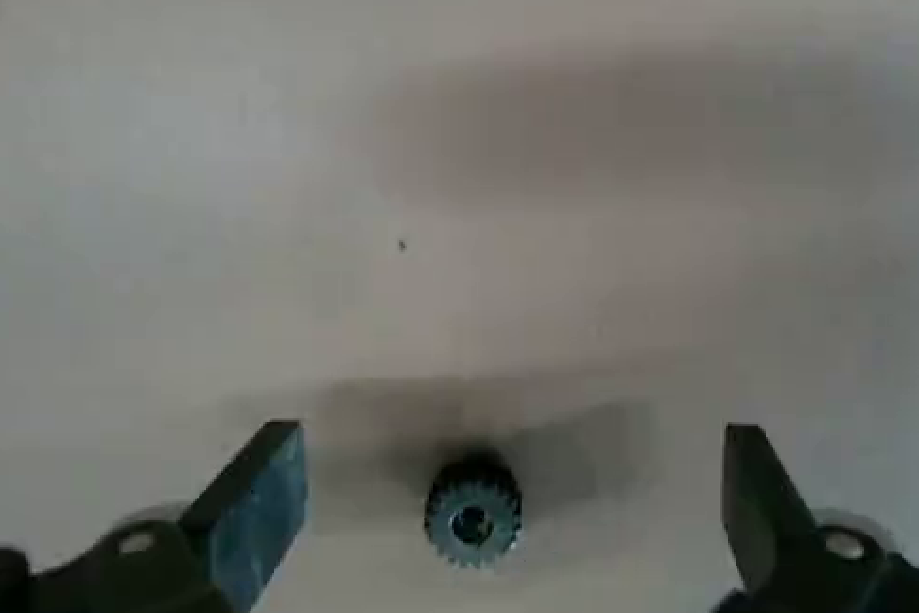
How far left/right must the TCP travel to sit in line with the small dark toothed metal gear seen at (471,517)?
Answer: 11 mm to the left
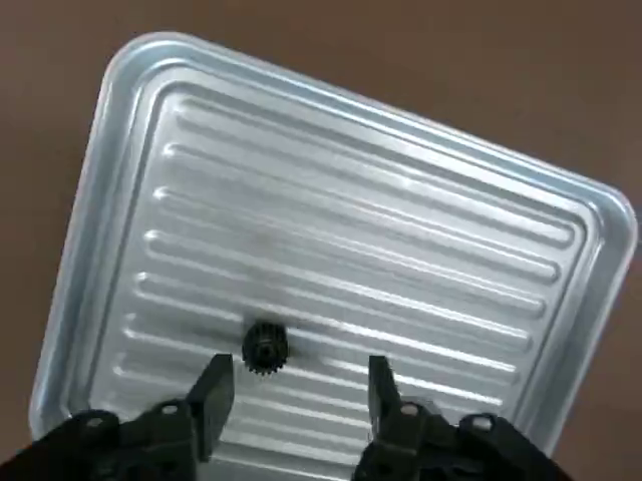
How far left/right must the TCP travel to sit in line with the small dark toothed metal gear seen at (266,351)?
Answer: 18 mm to the left
